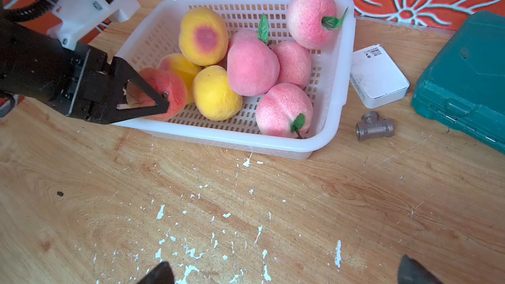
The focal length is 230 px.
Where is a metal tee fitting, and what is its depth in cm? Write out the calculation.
Location: (374, 125)
Opposite edges: (356, 127), (393, 122)
Apparent size = √((393 - 356)² + (127 - 122)²) = 37 px
Physical size ≈ 5.2 cm
Depth = focal length · physical size / apparent size = 230 · 5.2 / 37 = 32.3 cm
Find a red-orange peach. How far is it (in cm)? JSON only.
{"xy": [174, 88], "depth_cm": 31.4}
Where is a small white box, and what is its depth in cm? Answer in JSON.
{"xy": [378, 77], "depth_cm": 37.3}
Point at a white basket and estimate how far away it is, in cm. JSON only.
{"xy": [344, 81], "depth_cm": 27.6}
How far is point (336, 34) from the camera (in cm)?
35.3
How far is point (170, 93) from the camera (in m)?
0.310
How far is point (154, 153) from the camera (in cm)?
39.4
